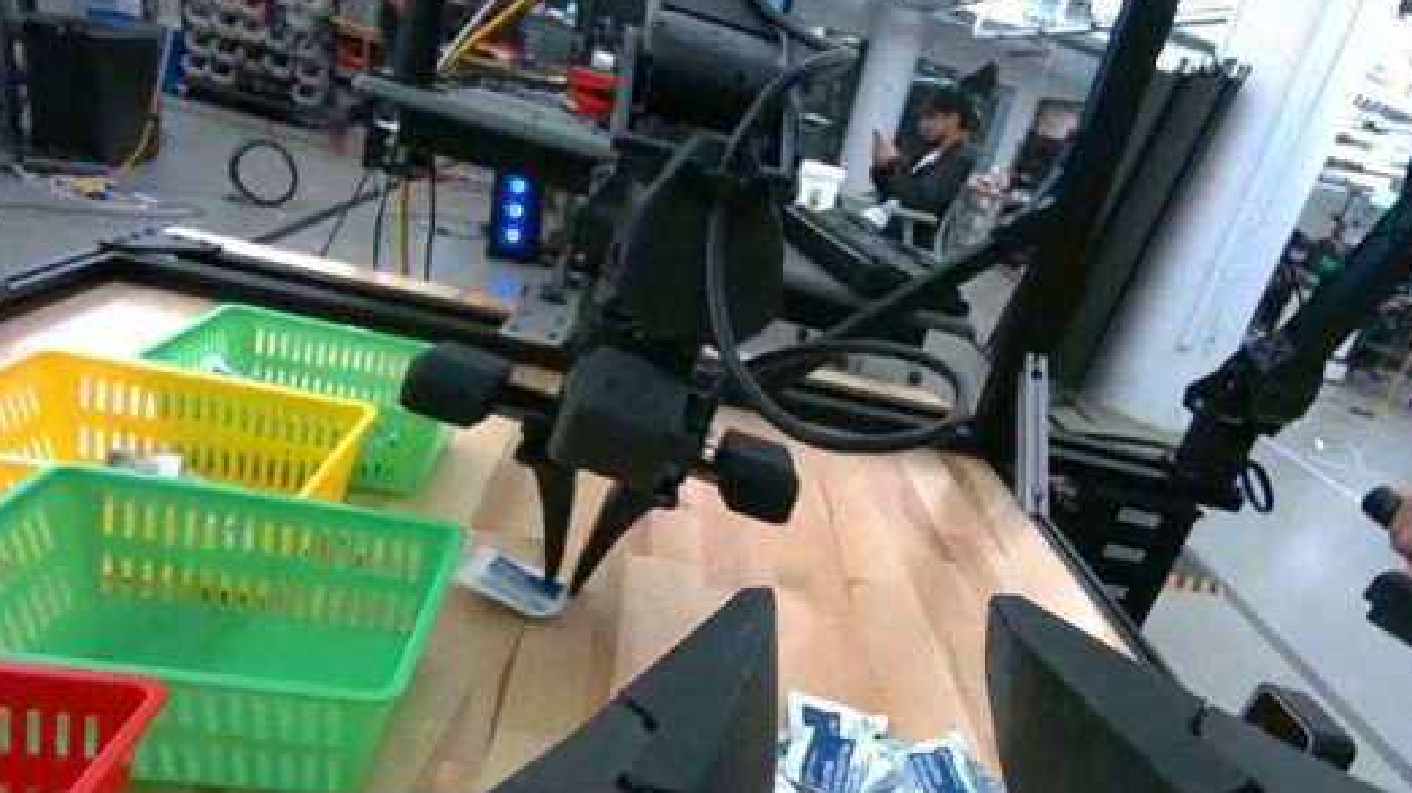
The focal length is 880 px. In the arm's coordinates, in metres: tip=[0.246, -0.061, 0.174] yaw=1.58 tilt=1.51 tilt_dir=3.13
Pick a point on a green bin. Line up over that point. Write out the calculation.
Green bin: at (249, 594)
Spot straight below the gripper: below the image
Gap right in the image ≈ -0.235 m
Gap up in the image ≈ 0.274 m
Image right, in the arm's axes = (cos(yaw), sin(yaw)) = (cos(1.58), sin(1.58)) = (-0.009, 1.000)
Image up, in the arm's axes = (-sin(yaw), cos(yaw)) = (-1.000, -0.009)
Move = gap right × image right + gap up × image up = -0.235 × (-0.009, 1.000) + 0.274 × (-1.000, -0.009) = (-0.272, -0.237) m
Target = tip + move = (0.246, -0.061) + (-0.272, -0.237) = (-0.026, -0.298) m
Distance to move = √((-0.272)² + (-0.237)²) = 0.361 m
Lined up before the move (within 0.02 m)? 0.361 ≥ 0.02, so no
